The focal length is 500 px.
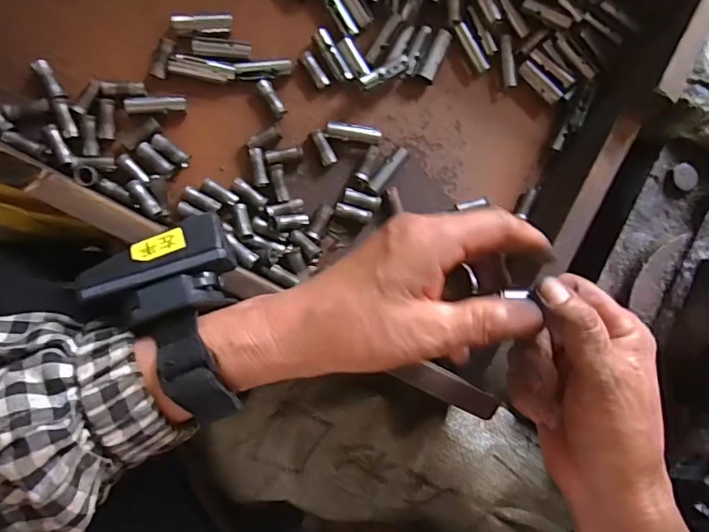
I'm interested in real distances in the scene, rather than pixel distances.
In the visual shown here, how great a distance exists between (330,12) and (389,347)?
9.46 inches

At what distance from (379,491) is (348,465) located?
0.03m

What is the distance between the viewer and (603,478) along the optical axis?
0.24m

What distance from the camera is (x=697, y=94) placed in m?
0.35

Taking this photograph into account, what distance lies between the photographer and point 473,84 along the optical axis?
0.37 metres

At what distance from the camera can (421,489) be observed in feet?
1.17

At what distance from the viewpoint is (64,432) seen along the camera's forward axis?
0.21 m

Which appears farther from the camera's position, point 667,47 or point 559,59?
point 559,59

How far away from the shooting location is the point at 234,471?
33.9cm

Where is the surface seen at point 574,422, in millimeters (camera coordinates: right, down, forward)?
(110, 78, 249)

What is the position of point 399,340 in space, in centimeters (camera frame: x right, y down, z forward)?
(2.0, 3.3, 22.1)

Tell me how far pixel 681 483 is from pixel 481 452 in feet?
0.40

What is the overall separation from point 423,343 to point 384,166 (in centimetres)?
16.6

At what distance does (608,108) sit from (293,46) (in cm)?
22.0

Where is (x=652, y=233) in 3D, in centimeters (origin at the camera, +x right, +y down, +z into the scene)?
(21.3, -2.3, 35.8)

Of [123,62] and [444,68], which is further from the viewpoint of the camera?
[444,68]

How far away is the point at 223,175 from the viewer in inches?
13.30

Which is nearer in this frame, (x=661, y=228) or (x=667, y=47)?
(x=667, y=47)

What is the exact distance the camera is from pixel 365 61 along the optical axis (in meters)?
0.34

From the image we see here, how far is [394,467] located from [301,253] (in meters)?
0.17

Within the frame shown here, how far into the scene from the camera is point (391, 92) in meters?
0.36
